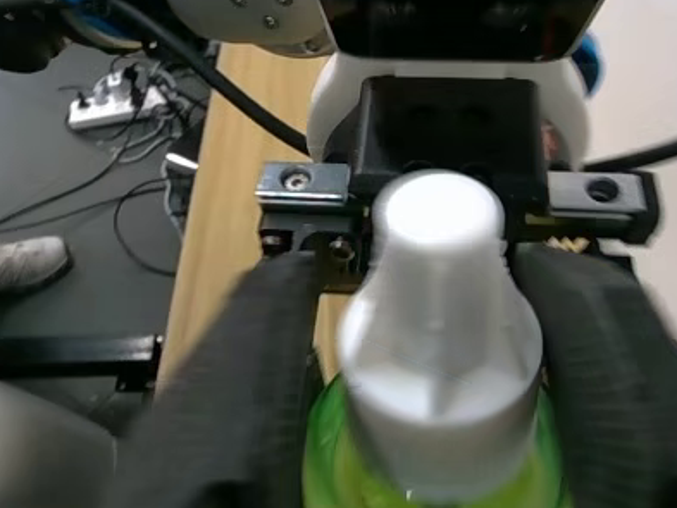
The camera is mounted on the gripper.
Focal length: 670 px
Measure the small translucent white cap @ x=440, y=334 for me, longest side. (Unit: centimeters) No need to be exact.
4 cm

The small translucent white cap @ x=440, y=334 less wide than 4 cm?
yes

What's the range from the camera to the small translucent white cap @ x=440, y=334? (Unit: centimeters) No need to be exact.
8 cm

